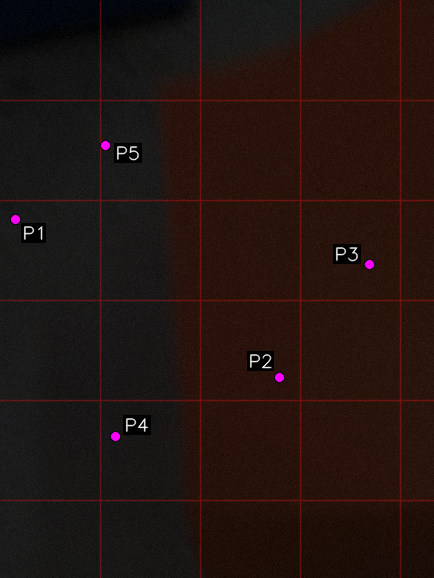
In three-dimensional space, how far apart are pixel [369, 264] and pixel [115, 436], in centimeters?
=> 10.6
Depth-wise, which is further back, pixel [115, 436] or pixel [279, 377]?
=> pixel [115, 436]
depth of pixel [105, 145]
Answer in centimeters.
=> 34.0
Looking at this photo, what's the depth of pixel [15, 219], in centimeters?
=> 31.9
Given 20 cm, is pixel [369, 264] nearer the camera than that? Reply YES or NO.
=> YES.
